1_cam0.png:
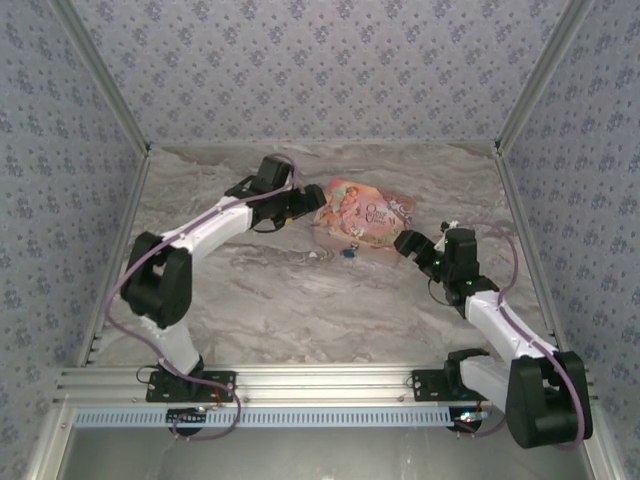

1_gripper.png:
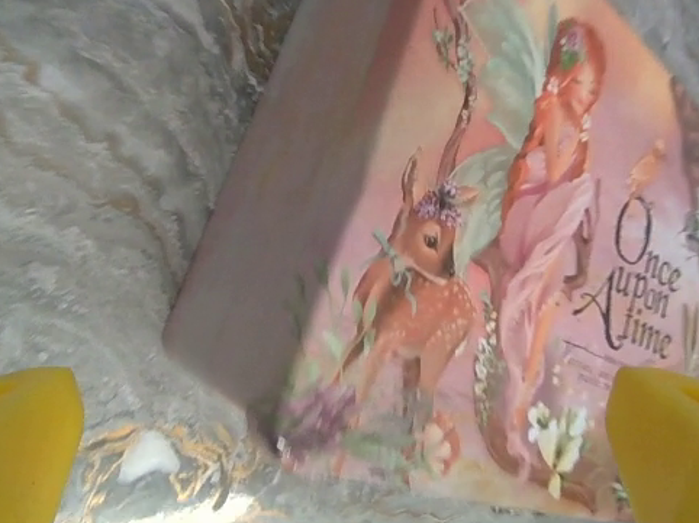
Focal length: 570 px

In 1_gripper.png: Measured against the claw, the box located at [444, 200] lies right.
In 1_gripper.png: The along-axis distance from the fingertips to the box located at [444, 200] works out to 0.075 meters.
